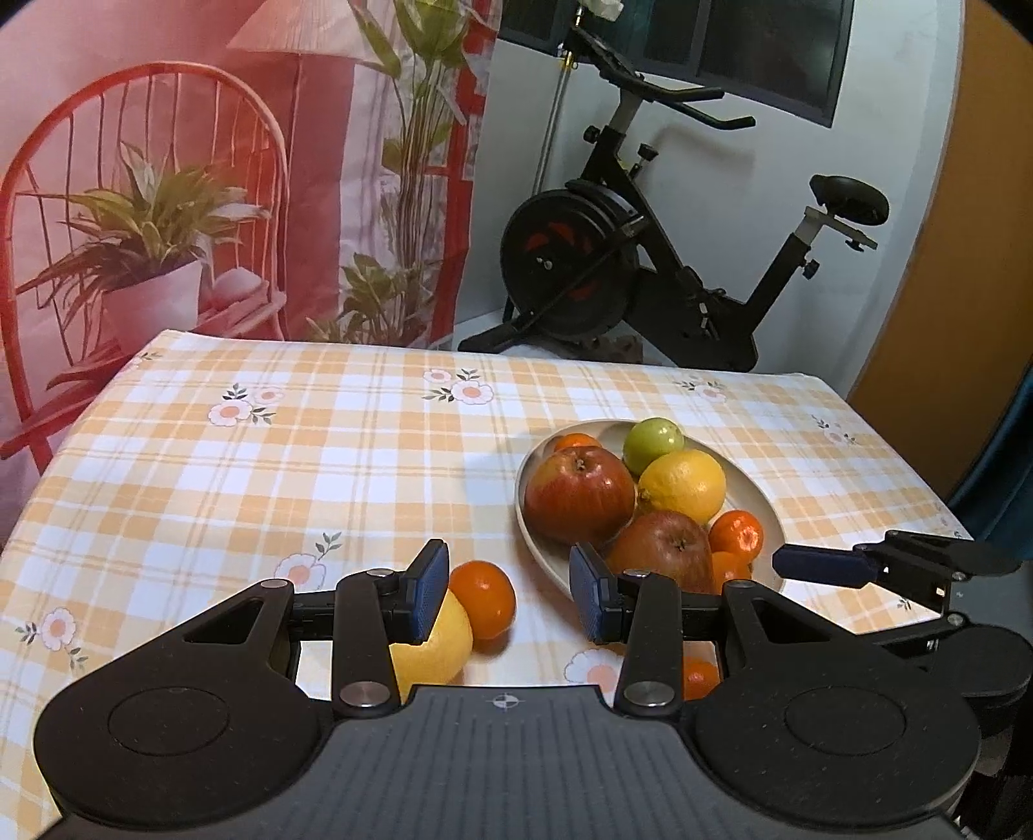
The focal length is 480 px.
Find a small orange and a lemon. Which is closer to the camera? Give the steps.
Small orange: pixel (482, 587), depth ~ 23.2 cm
Lemon: pixel (686, 483), depth ~ 28.8 cm
Depths: 23.2 < 28.8
Closer to the camera: small orange
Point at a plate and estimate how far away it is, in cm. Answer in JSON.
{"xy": [744, 494], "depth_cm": 34.0}
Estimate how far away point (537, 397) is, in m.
0.44
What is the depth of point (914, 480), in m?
0.43
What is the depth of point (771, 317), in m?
1.30
